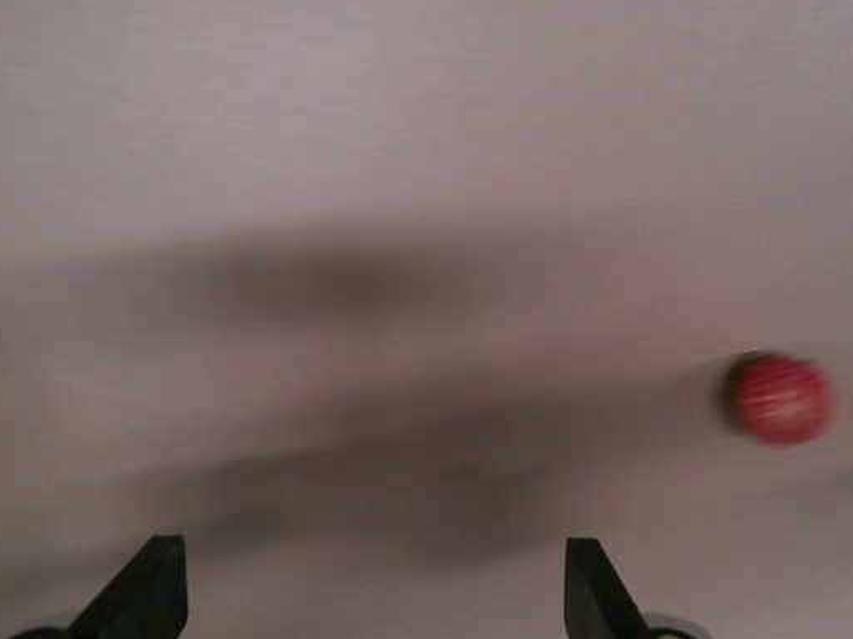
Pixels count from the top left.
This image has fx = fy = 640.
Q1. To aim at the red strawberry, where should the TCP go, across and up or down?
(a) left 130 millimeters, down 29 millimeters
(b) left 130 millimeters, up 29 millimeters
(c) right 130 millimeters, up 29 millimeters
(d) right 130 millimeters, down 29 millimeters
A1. c

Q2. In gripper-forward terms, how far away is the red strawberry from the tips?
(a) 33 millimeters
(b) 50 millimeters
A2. b

